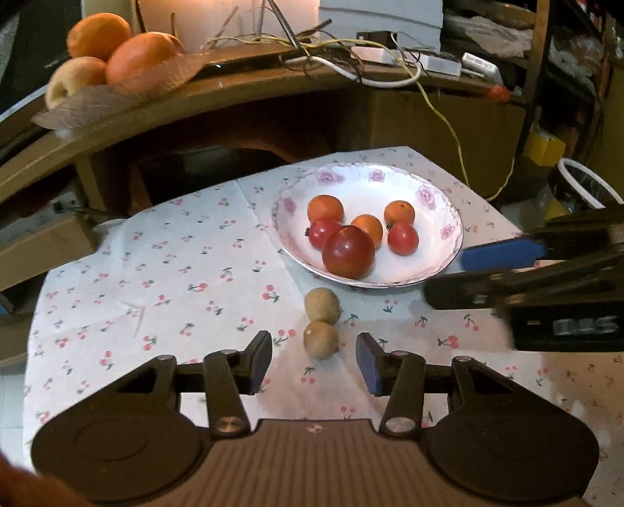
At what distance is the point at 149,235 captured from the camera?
298mm

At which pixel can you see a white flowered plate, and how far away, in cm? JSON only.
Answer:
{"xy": [429, 203], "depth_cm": 29.3}

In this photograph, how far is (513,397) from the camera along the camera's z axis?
6.0cm

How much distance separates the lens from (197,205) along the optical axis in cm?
33.3

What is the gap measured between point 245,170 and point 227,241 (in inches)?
7.45

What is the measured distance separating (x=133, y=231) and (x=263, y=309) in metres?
0.204

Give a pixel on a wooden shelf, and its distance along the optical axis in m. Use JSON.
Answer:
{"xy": [234, 94], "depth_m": 0.278}

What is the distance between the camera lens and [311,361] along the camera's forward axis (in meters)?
0.204

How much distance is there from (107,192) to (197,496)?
0.394 meters

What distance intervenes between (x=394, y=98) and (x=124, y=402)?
1.530 feet

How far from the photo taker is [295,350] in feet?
0.692

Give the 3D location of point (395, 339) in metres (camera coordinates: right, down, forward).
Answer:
(0.063, 0.054, 0.214)

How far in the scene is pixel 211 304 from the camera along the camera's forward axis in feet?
0.778

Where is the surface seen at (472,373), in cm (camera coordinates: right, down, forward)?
(5.2, 3.4, 8.1)

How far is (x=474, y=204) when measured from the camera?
12.99 inches

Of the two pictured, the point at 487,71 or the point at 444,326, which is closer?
the point at 444,326

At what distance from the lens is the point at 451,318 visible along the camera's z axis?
22.4 cm

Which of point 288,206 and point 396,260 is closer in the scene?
point 396,260

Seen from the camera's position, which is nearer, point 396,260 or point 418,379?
point 418,379
